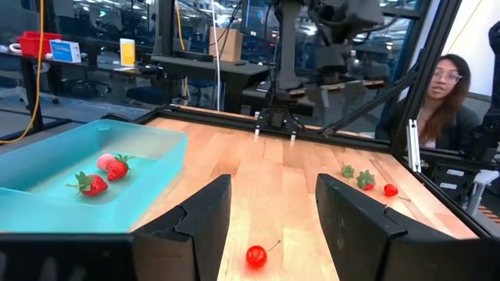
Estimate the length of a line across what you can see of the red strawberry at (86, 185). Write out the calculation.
Actual span ≈ 3.0 cm
Edges: (83, 194), (91, 175)
Span in the image = sqrt((91 - 83)^2 + (194 - 175)^2) = 21 px
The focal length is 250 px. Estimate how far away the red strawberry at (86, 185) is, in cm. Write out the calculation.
Distance = focal length * actual span / span in the image = 250 * 3.0 / 21 = 35.7 cm
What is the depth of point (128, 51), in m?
2.21
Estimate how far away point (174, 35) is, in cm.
122.0
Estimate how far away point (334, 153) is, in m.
0.71
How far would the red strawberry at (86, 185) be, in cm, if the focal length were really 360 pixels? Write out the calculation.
Distance = focal length * actual span / span in the image = 360 * 3.0 / 21 = 51.4 cm
